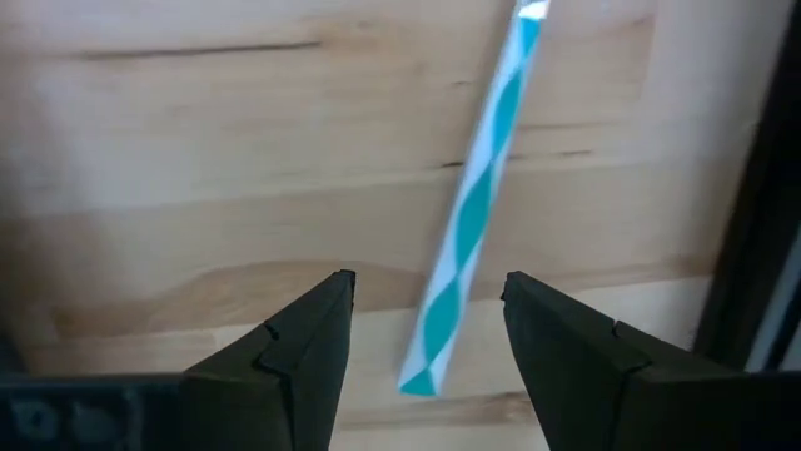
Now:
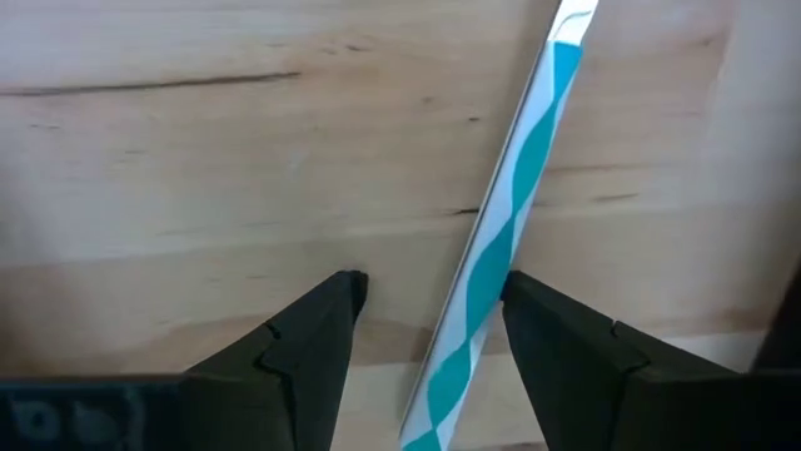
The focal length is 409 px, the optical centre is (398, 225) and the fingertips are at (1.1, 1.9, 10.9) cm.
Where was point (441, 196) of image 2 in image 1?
[430, 149]
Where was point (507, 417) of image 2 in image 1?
[493, 363]
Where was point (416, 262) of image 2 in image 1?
[411, 212]
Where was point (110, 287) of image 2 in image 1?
[144, 234]
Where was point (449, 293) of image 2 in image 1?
[439, 245]
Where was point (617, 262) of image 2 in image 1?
[580, 211]
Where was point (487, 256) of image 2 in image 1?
[468, 208]
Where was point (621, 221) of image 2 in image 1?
[581, 173]
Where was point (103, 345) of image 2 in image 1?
[133, 290]
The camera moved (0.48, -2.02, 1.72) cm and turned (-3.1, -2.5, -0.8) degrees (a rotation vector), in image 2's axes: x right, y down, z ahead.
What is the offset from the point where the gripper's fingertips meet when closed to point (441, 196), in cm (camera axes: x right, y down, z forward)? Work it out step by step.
In image 1: (430, 149)
Lens distortion: small
With the camera's turn undone = (430, 149) rotated by (3.1, 2.5, 0.8) degrees = (450, 126)
Disparity in y = 126 - 196 = -70 px
Pixels from centre = 126 - 225 = -99 px
Depth = (focal length * move down - pixels from centre * move ahead) / disparity = (409 * (-2.02) - (-99) * 1.72) / (-70) = (-826.18 - (-170.28)) / (-70) = -655.9 / (-70) = 9.4 cm
Right of the camera = (x - centre x) * depth / focal length = (441 - 398) * 9.4 / 409 = 1.0 cm
Down from the camera = (y - centre y) * depth / focal length = (196 - 225) * 9.4 / 409 = -0.7 cm
Offset = (right, down, depth) - fingertips = (1.0, -0.7, 9.4) - (1.1, 1.9, 10.9) = (-0.1, -2.6, -1.5) cm
Would the fingertips close on that exact spot? no
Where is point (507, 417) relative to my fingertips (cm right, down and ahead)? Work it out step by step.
In image 1: (493, 363)
Lens distortion: small
With the camera's turn undone = (493, 363) rotated by (3.1, 2.5, 0.8) degrees = (508, 342)
Disparity in y = 342 - 417 = -75 px
Pixels from centre = 342 - 225 = 117 px
Depth = (focal length * move down - pixels from centre * move ahead) / disparity = (409 * (-2.02) - 117 * 1.72) / (-75) = (-826.18 - 201.24) / (-75) = -1027.42 / (-75) = 13.7 cm
Right of the camera = (x - centre x) * depth / focal length = (507 - 398) * 13.7 / 409 = 3.7 cm
Down from the camera = (y - centre y) * depth / focal length = (417 - 225) * 13.7 / 409 = 6.4 cm
Offset = (right, down, depth) - fingertips = (3.7, 6.4, 13.7) - (1.1, 1.9, 10.9) = (2.6, 4.5, 2.8) cm
Would the fingertips close on that exact spot? no
